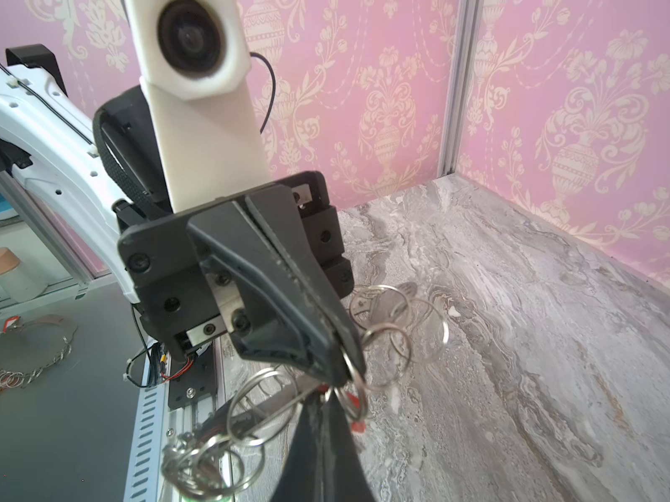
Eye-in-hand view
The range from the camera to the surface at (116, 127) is 155 millimetres.
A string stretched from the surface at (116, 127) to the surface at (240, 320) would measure 132 millimetres.
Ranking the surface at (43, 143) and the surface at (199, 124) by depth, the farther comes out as the surface at (43, 143).
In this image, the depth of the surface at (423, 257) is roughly 599 millimetres.
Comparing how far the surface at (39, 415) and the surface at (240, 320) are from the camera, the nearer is the surface at (240, 320).
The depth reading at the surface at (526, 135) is 655 millimetres.
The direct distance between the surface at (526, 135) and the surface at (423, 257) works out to 362 millimetres.
